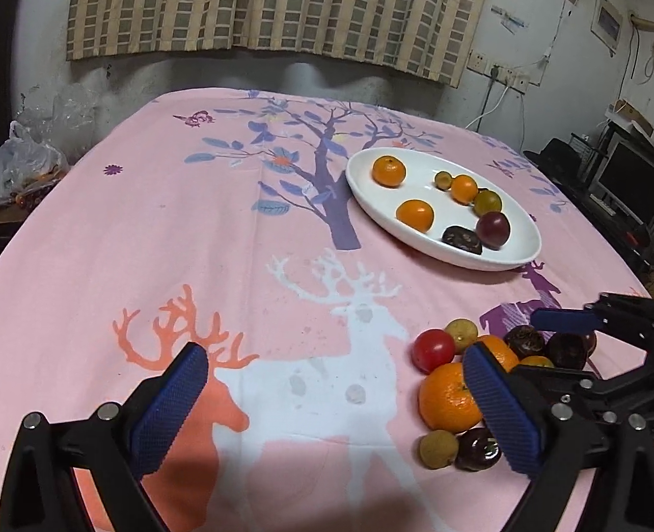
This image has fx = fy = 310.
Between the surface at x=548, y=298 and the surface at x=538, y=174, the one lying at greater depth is the surface at x=538, y=174.
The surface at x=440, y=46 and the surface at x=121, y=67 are 113 cm apart.
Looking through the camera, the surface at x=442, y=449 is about 14 cm away.
